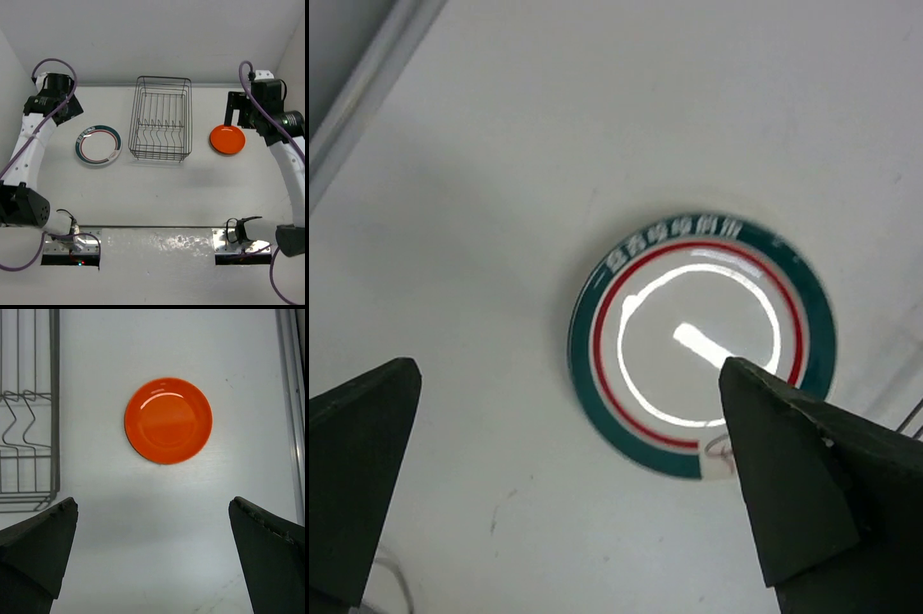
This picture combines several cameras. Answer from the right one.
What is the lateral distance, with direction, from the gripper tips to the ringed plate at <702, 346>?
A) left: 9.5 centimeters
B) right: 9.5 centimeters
B
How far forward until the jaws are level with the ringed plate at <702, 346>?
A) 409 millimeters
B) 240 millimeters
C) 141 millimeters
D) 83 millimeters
C
